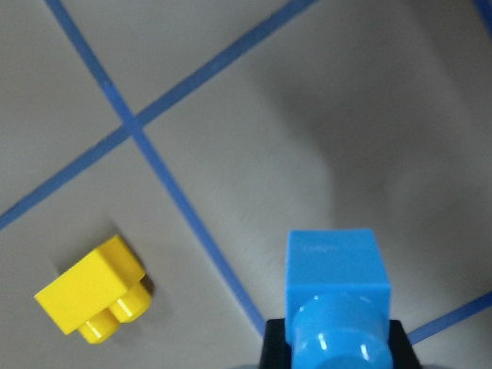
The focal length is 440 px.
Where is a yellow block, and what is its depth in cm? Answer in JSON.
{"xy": [99, 295], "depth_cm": 31.7}
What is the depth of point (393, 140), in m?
0.302
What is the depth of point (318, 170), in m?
0.313
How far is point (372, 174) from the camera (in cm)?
30.7
